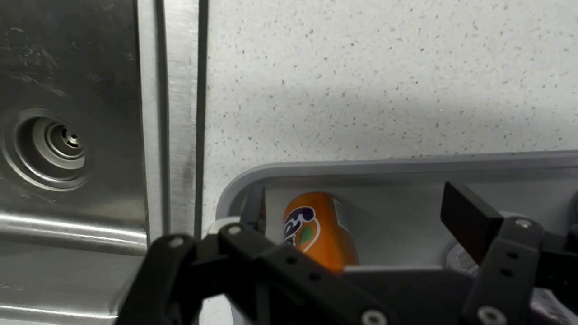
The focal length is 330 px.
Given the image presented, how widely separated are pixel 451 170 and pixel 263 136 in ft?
0.524

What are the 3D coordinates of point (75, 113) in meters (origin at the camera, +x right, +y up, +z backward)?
(-0.265, 0.056, -0.403)

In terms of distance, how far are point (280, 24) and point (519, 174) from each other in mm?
235

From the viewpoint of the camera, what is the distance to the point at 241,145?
0.900ft

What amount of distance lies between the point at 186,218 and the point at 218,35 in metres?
0.163

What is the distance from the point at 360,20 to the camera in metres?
0.233

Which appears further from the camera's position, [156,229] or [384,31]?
[156,229]

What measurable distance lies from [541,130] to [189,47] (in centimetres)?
28.3

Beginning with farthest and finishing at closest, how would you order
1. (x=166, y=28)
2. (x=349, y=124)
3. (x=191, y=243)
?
1. (x=349, y=124)
2. (x=166, y=28)
3. (x=191, y=243)

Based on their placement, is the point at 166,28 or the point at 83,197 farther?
the point at 83,197

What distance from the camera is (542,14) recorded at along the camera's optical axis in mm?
230

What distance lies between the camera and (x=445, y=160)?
269 millimetres

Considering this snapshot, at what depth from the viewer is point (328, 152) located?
276 millimetres

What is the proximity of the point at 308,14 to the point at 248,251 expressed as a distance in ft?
0.611

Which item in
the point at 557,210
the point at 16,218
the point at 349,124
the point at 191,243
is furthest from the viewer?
the point at 16,218

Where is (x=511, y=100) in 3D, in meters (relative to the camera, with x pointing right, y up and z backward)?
(0.171, 0.045, -0.257)

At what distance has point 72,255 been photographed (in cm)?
43.4

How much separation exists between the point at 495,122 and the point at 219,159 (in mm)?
227

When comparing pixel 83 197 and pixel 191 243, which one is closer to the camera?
pixel 191 243

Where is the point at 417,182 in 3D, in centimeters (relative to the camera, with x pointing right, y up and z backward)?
(10.8, -2.0, -28.5)

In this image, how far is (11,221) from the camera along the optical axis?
43.9cm

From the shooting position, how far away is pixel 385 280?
0.091m

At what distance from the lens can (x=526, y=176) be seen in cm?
28.2
